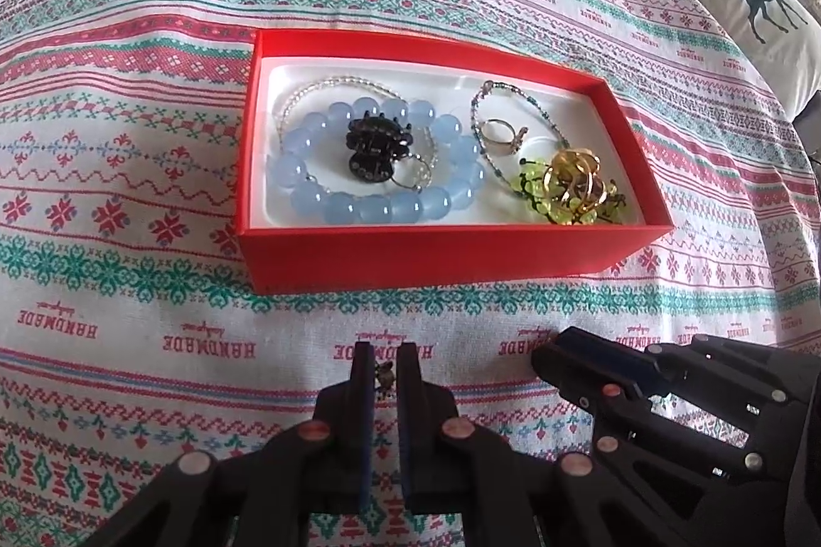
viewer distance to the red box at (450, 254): 12.8 cm
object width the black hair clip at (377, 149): 2.3 cm
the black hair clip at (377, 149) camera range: 13.1 cm
